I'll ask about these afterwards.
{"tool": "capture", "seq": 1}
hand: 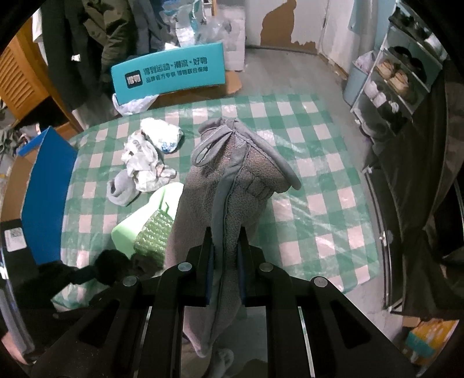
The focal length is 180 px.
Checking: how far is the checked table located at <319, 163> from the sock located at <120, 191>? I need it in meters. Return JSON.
{"answer_m": 0.343}
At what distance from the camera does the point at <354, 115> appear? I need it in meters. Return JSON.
{"answer_m": 0.847}
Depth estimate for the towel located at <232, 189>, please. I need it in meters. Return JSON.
{"answer_m": 0.106}
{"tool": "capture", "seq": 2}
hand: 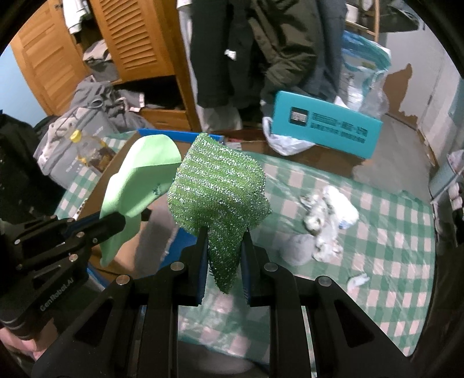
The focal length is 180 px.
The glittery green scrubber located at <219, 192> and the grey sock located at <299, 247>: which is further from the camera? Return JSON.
{"answer": "grey sock"}
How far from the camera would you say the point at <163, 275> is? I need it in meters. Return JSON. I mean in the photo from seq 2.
{"answer_m": 0.070}
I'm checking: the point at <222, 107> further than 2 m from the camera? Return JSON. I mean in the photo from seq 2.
{"answer": false}
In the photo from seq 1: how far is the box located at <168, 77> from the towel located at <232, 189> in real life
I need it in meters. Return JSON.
{"answer_m": 0.490}
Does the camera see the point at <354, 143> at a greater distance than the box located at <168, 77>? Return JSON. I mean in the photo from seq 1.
{"answer": true}
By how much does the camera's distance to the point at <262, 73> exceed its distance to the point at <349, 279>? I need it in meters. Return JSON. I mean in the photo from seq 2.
{"answer_m": 0.278}
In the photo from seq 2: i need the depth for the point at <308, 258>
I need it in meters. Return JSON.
{"answer_m": 0.258}
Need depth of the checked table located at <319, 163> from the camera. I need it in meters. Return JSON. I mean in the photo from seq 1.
{"answer_m": 0.289}
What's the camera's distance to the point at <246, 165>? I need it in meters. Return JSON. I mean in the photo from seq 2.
{"answer_m": 0.123}
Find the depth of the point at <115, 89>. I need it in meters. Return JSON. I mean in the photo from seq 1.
{"answer_m": 0.418}
